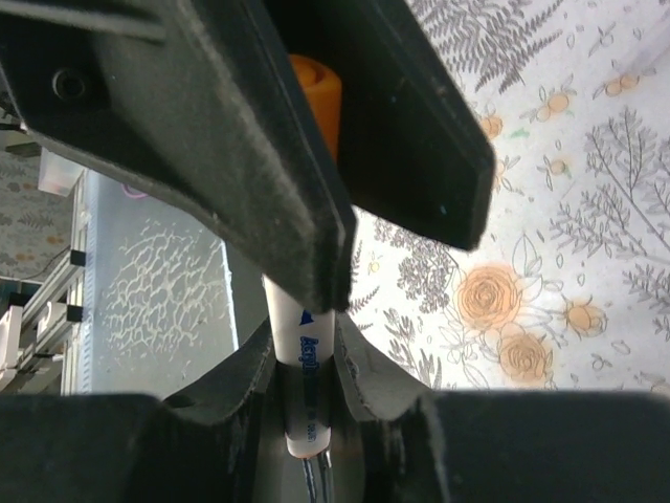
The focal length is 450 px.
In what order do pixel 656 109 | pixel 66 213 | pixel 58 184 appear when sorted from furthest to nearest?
1. pixel 66 213
2. pixel 58 184
3. pixel 656 109

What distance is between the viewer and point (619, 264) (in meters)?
0.243

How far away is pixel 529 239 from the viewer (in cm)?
27.7

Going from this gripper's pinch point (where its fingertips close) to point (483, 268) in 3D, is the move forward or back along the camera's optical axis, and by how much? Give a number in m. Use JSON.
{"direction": "forward", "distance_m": 0.143}

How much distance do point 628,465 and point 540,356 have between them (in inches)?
9.76

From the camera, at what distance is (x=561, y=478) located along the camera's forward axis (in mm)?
31

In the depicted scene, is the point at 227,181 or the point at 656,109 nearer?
the point at 227,181

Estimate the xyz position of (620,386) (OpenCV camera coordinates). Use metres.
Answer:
(0.141, 0.067, 0.230)

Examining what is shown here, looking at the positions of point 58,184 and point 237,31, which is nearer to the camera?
point 237,31

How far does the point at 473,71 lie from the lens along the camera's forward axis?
13.05 inches

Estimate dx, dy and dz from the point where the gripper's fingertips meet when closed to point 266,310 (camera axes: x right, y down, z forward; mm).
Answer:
(-54, 34, 264)

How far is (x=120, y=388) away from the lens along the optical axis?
57.1 centimetres

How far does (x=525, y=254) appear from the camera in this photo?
27.7cm

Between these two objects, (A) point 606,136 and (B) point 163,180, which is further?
(A) point 606,136

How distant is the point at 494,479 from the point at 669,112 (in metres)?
0.284

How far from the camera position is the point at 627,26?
0.883 feet

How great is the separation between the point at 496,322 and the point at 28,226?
2.357 m

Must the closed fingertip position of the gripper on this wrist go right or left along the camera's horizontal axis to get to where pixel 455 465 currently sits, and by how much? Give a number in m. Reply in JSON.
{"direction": "right", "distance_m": 0.017}

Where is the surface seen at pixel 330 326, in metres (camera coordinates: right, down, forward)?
(-0.001, 0.016, 0.099)

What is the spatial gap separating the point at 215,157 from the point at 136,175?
0.023 metres

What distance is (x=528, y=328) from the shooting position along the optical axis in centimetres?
26.5

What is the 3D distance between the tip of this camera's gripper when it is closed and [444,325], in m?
0.173

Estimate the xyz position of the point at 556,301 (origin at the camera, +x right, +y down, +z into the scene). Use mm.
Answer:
(124, 28, 259)

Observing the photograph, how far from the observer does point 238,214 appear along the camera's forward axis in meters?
0.054

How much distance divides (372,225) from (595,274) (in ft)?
0.526

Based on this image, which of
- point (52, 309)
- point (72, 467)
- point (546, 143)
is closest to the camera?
point (72, 467)

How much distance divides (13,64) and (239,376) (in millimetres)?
70
